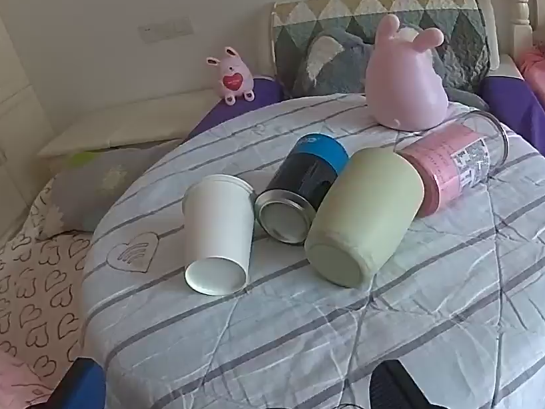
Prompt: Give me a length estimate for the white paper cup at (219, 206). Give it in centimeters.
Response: roughly 11.0 centimeters

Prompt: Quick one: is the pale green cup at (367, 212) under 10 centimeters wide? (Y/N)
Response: Y

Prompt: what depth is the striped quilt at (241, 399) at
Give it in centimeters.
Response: roughly 27.9 centimeters

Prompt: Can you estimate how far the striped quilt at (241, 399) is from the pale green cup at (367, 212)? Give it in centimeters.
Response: roughly 16.7 centimeters

